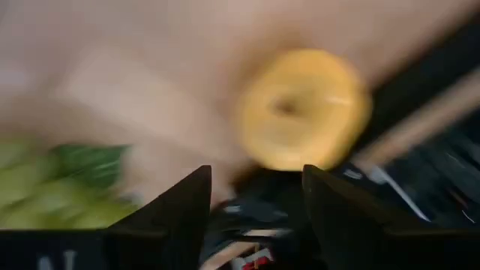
How far back from the lens is the round yellow toy lemon at (304, 109)?
15.8 cm
left/right + up/down from the gripper's centerline to the round yellow toy lemon at (304, 109)
3.2 cm right, 1.5 cm up
